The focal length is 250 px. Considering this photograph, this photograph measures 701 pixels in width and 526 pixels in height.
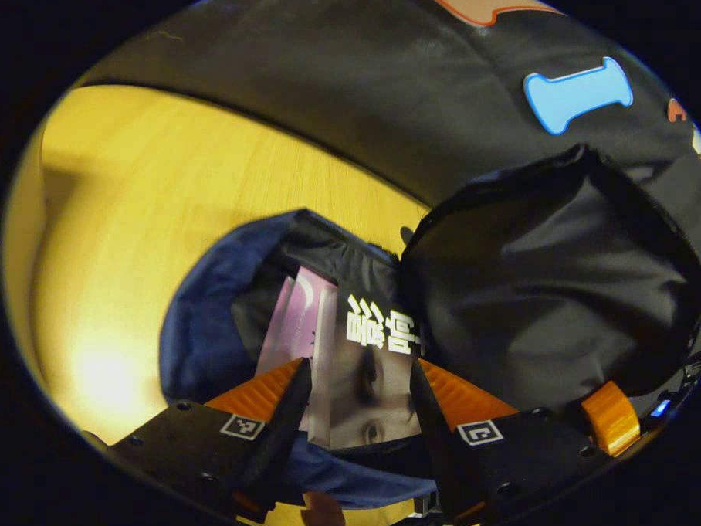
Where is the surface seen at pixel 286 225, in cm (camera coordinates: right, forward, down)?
(-5.3, 19.4, -3.5)

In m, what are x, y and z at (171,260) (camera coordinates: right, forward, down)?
(-0.157, 0.176, -0.002)

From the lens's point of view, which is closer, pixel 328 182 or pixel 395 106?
pixel 395 106

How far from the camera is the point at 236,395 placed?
0.089m

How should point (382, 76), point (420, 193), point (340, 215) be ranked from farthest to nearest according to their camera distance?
point (420, 193) → point (340, 215) → point (382, 76)

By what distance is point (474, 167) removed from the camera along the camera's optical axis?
1.150ft

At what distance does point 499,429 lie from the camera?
5.5cm

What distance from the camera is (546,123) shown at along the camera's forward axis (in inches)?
8.72

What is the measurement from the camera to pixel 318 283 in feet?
0.701

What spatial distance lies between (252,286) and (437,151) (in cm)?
32.6

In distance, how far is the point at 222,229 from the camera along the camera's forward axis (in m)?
0.221

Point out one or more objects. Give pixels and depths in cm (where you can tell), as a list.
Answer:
- blue schoolbag (198,328): 15.2 cm
- purple book (295,317)
- yellow wooden worktop (128,235)

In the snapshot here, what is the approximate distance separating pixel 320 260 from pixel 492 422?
19.7 cm

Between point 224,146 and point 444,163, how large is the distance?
0.324 m

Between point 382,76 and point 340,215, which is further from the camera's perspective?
point 340,215

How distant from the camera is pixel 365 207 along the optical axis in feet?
1.246

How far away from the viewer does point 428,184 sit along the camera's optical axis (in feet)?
1.353

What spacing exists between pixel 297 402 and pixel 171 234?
0.629 ft
